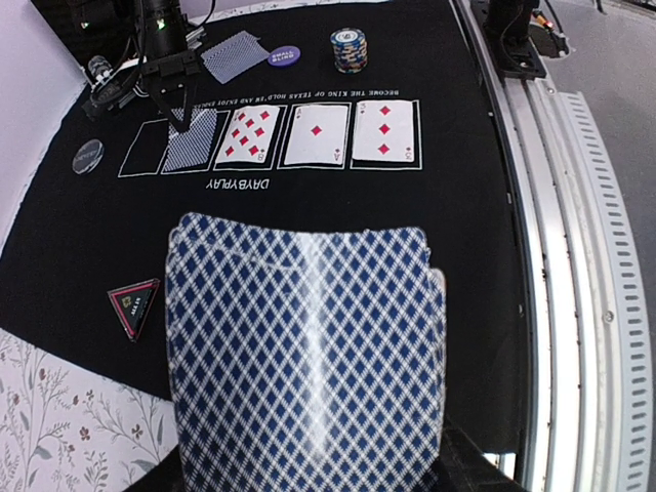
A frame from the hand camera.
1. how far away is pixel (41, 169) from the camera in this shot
46.3 centimetres.
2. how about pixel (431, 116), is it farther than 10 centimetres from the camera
Yes.
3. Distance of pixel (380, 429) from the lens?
6.5 centimetres.
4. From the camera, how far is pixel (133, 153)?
41.6 centimetres.
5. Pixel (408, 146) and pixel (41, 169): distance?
59.6 centimetres.
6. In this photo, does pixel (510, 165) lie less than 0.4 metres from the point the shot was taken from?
Yes.
